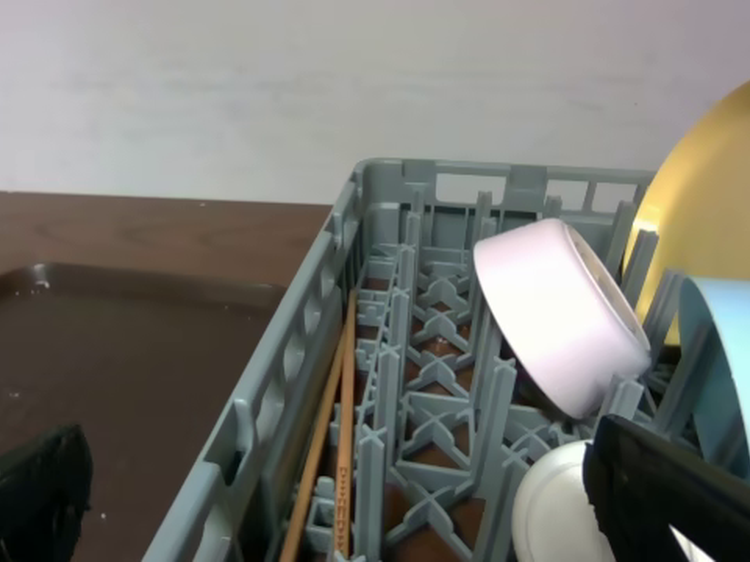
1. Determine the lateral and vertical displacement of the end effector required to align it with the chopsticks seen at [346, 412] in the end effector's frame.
Go 0.3 inches to the right and 5.1 inches down.
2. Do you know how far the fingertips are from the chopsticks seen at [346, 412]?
It measures 8.5 inches.
